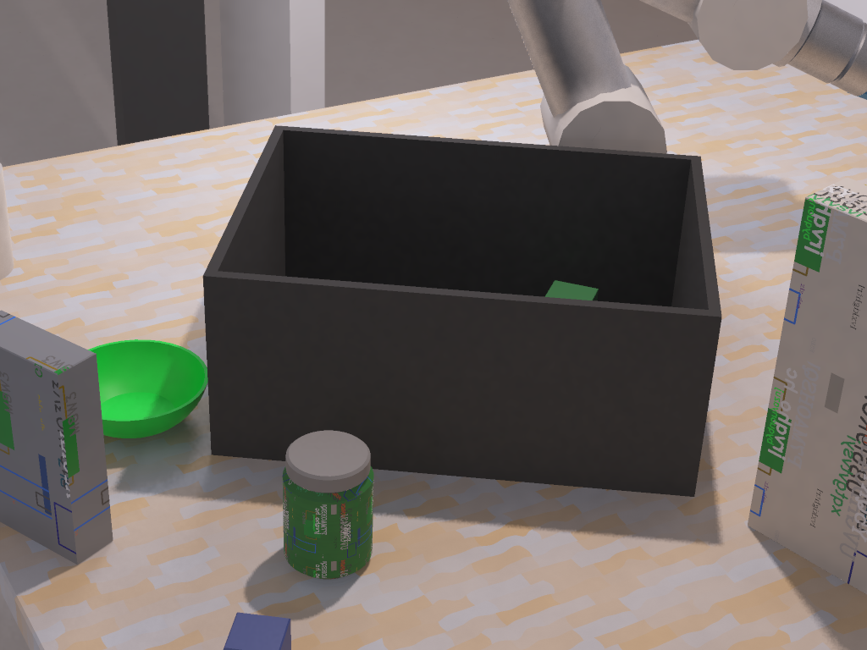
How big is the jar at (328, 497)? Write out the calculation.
Real size ≈ 10.9 cm
Edge pixels: (328, 431), (328, 578)
Size in the image = 578 − 431 = 147 px
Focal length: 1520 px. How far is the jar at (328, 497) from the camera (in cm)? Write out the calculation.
Depth = focal length × real size / size in the image = 1520 × 10.9 / 147 = 112.7 cm
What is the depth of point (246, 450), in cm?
126.1
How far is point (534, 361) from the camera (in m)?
1.19
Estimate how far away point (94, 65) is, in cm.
390.0
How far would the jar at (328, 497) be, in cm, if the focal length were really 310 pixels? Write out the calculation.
Depth = focal length × real size / size in the image = 310 × 10.9 / 147 = 23.0 cm
